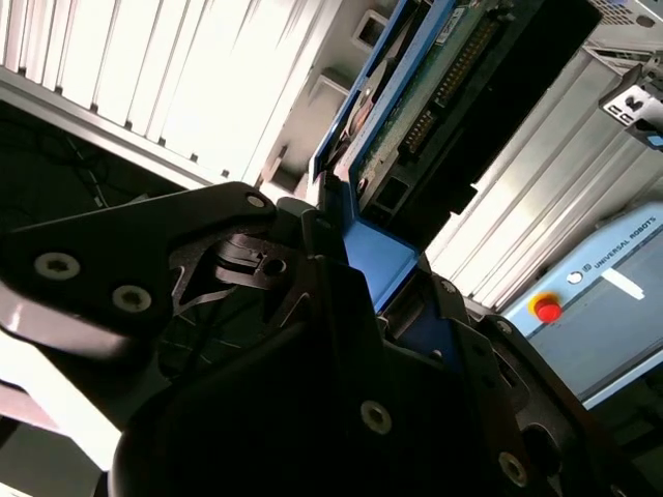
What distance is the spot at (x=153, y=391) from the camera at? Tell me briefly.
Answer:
Close to 2.7 inches.
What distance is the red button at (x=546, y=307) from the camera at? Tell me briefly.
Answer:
Close to 19.5 inches.
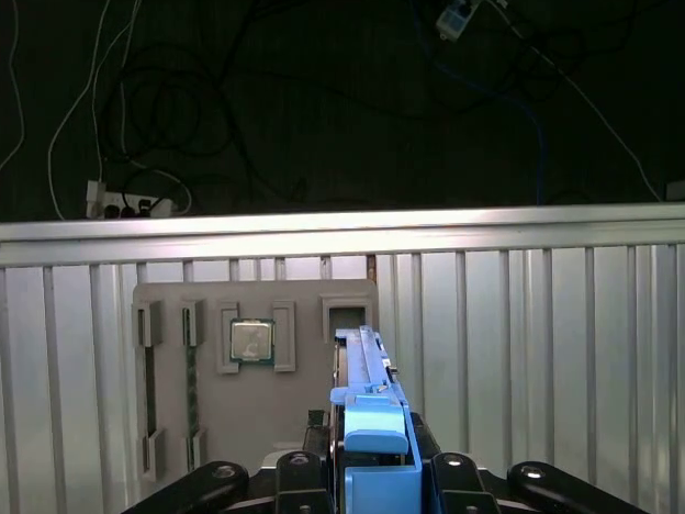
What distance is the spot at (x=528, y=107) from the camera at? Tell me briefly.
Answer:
Close to 49.0 inches.
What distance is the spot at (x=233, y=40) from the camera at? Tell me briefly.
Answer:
Close to 47.3 inches.
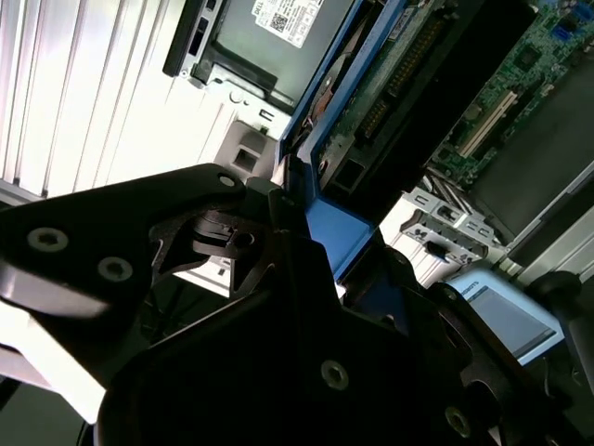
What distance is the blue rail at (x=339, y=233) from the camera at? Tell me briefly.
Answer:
Close to 5.1 inches.
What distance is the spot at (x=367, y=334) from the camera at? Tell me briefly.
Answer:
Close to 3.3 inches.
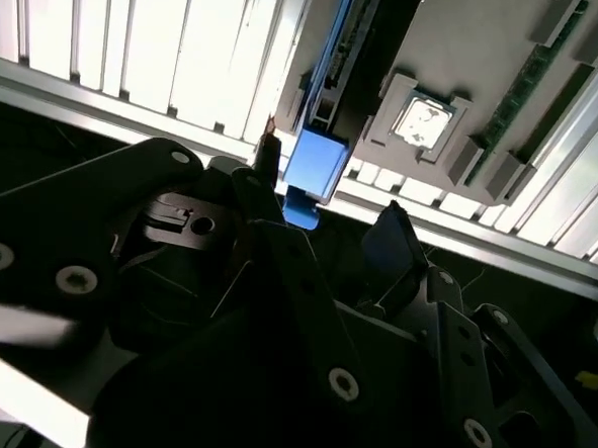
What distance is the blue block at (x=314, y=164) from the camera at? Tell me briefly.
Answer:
Close to 6.7 inches.
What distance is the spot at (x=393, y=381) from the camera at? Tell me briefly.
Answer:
Close to 3.1 inches.
